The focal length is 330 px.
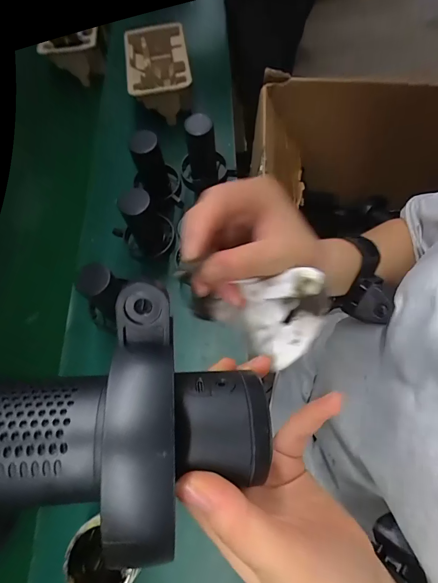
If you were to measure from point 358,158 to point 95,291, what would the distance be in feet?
2.48

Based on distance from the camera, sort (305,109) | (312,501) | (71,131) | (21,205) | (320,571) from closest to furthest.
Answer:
(320,571) → (312,501) → (305,109) → (71,131) → (21,205)

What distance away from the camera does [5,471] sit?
0.13 metres

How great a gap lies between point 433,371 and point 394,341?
0.147 ft

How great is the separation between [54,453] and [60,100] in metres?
0.96

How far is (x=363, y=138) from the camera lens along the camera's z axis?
30.71 inches

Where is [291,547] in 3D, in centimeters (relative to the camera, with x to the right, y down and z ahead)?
(2.9, 10.2, 13.2)

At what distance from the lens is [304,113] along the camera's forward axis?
2.202 ft

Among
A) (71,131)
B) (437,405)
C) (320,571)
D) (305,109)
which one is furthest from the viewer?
(71,131)

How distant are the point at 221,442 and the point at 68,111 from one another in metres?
0.96

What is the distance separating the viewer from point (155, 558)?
0.12 meters

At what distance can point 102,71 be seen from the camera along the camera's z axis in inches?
31.45

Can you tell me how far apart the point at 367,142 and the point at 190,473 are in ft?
2.88

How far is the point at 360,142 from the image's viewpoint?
797 mm

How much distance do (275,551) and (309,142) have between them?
81.4 centimetres

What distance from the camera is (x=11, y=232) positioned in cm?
110.0

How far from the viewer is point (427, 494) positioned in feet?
0.64

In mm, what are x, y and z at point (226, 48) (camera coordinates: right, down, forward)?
(18, -612, 833)

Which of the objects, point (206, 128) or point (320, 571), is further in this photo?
point (206, 128)

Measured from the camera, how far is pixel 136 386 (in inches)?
5.70

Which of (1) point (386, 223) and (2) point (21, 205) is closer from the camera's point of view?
(1) point (386, 223)

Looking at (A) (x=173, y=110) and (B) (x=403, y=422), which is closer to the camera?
(B) (x=403, y=422)

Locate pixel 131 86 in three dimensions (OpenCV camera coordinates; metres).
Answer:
(-0.179, -0.418, 0.675)
